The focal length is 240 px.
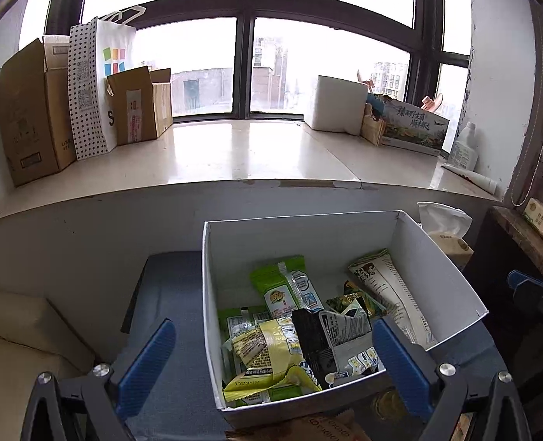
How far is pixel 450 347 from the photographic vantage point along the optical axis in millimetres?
174

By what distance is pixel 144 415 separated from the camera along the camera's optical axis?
0.554ft

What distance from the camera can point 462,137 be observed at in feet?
1.872

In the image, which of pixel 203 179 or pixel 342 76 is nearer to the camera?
pixel 203 179

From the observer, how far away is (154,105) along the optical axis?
52.5cm

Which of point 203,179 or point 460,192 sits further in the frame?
point 460,192

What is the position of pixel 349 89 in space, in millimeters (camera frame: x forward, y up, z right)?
(619, 405, 230)

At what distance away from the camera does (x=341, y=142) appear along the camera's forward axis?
0.603 metres

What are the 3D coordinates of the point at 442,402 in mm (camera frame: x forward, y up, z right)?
(41, -52, 52)

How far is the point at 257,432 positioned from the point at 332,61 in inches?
40.67

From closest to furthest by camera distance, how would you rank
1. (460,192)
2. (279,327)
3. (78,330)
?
(279,327)
(460,192)
(78,330)

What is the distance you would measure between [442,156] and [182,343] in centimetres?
99.7

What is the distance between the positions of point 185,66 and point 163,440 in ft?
3.176

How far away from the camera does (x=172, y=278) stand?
35.1 cm

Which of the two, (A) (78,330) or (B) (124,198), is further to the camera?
(A) (78,330)

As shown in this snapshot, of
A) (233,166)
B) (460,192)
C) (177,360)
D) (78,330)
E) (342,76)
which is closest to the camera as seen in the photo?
(177,360)

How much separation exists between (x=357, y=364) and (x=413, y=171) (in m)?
0.468

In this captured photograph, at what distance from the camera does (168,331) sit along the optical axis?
0.095m

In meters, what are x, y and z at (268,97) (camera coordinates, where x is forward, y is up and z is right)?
(0.807, 0.461, -0.013)

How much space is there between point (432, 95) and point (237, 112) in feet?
2.682

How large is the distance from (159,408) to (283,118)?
2.913 feet

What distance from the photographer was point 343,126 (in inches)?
27.25

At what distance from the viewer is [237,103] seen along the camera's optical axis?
777 mm
